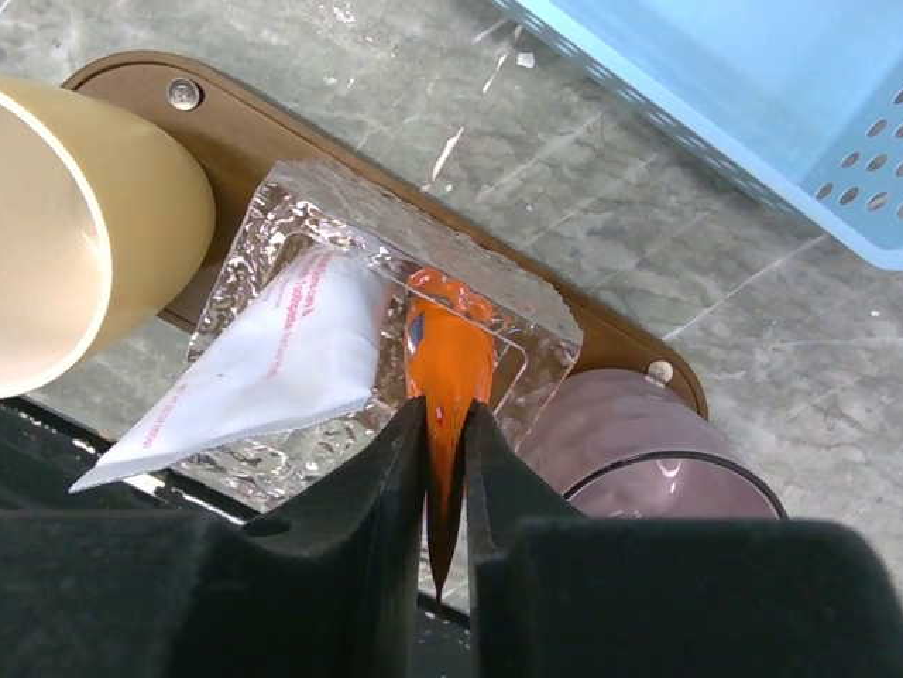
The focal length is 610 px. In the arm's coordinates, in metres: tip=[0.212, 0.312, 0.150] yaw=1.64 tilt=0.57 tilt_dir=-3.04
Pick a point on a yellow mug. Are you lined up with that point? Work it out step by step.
Yellow mug: at (37, 198)
Spot straight below the gripper: (445, 413)
Gap right in the picture ≈ -0.149 m
Gap up in the picture ≈ 0.044 m
Picture right, in the arm's axes = (cos(yaw), sin(yaw)) = (cos(1.64), sin(1.64)) = (-0.069, 0.998)
Picture up, in the arm's axes = (-sin(yaw), cos(yaw)) = (-0.998, -0.069)
Move = gap right × picture right + gap up × picture up = -0.149 × (-0.069, 0.998) + 0.044 × (-0.998, -0.069) = (-0.034, -0.152) m
Goal = tip + move = (0.212, 0.312) + (-0.034, -0.152) = (0.178, 0.160) m
Distance to move = √((-0.034)² + (-0.152)²) = 0.156 m
Lined up (within 0.02 m)? 0.156 ≥ 0.02, so no
